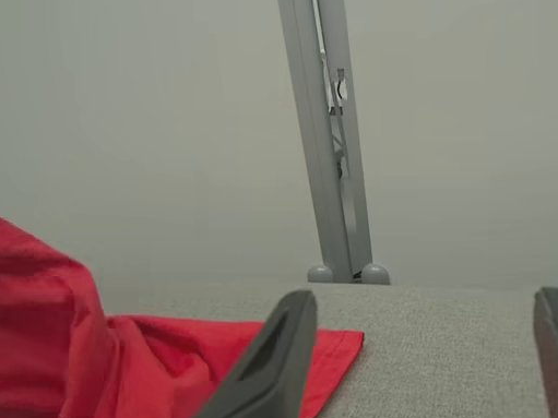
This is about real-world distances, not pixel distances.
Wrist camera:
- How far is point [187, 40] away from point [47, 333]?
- It's about 50.6 cm.
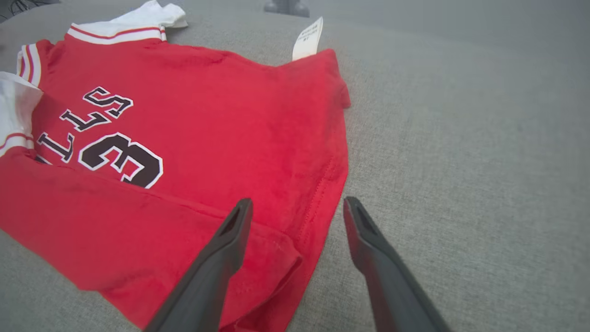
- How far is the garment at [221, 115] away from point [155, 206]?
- It's about 9.2 cm.
